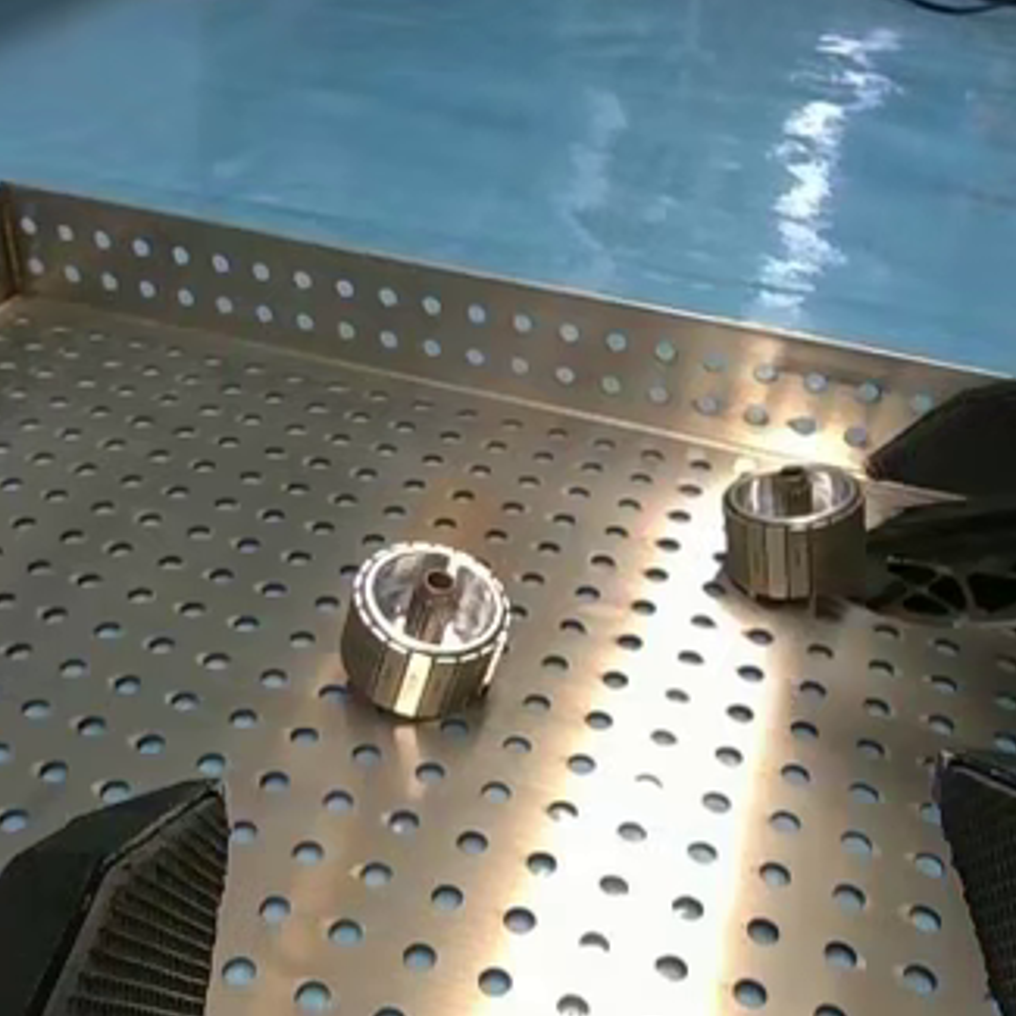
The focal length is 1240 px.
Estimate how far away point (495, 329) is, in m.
0.37
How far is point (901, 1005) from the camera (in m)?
0.22
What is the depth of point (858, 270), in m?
0.47
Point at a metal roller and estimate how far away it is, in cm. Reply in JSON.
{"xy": [426, 614], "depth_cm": 27.6}
